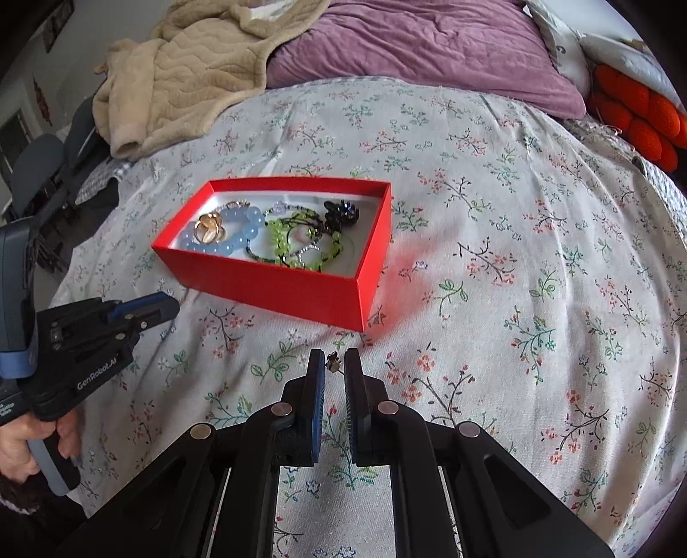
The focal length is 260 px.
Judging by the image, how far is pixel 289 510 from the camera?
11.2 cm

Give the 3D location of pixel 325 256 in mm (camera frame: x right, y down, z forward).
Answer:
(-7, -22, 170)

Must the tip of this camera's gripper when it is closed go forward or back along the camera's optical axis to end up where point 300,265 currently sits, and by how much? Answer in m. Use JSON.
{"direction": "forward", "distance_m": 0.035}

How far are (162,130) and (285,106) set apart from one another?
37.5 cm

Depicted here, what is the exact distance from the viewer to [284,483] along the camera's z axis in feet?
0.41

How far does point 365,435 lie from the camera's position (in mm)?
66

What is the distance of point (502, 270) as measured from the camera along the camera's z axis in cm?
17.6

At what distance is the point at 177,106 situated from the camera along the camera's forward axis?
1.586ft

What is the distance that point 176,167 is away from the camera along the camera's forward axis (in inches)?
16.68

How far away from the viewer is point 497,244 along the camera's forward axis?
0.19 metres

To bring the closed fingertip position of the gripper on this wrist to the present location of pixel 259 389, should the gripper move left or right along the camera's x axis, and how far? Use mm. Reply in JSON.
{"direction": "left", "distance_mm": 52}

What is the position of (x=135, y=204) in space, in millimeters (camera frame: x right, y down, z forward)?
(-404, -174, 396)

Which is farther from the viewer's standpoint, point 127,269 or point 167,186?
point 167,186

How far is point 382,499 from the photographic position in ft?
0.36

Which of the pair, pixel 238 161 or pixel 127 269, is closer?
pixel 127 269

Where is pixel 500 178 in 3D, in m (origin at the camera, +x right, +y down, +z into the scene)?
(0.184, -0.125, 0.233)

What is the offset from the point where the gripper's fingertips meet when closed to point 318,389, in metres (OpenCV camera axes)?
(-0.007, -0.002, -0.041)

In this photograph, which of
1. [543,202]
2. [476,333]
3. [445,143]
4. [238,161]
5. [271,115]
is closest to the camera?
[476,333]

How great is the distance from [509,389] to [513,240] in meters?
0.13

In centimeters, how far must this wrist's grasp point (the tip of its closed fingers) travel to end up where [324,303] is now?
4.1

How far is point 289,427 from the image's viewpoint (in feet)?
0.23

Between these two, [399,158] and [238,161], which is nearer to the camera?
[399,158]

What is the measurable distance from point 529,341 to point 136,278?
374 millimetres

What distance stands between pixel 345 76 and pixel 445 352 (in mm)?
616

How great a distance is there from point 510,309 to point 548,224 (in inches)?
4.76

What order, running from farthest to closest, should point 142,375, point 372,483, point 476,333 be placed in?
point 142,375, point 476,333, point 372,483

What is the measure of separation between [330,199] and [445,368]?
0.481 ft
